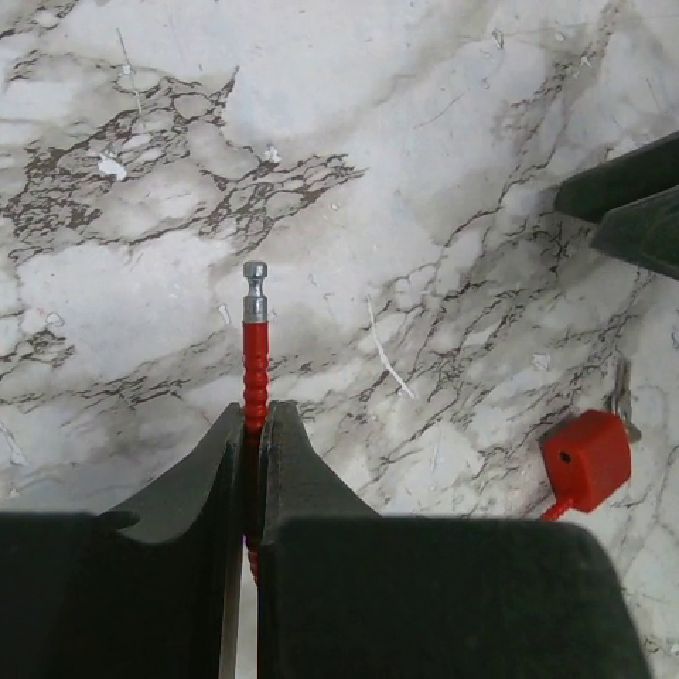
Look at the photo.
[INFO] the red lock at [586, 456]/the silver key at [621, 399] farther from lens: the silver key
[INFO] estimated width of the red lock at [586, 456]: 3.7 centimeters
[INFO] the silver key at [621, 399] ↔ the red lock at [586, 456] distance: 6.2 centimeters
